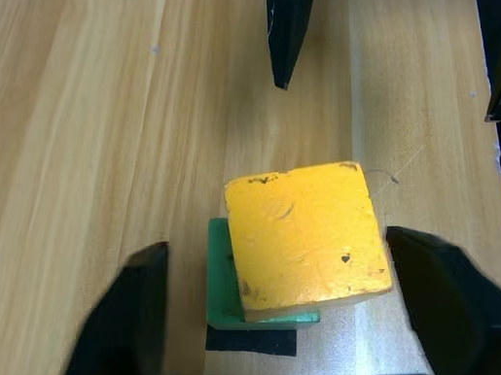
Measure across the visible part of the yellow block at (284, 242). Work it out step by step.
Actual size ≈ 4.4 cm
Edge pixels: (233, 251), (377, 226)
Size in the image = √((377 - 233)² + (251 - 226)²) = 146 px
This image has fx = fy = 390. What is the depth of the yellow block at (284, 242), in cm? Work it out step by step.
Depth = focal length · actual size / size in the image = 390 · 4.4 / 146 = 11.8 cm
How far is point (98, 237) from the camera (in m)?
0.23
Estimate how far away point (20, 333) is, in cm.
21.4
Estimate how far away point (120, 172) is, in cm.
24.1
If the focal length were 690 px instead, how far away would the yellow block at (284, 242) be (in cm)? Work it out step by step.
Depth = focal length · actual size / size in the image = 690 · 4.4 / 146 = 20.8 cm
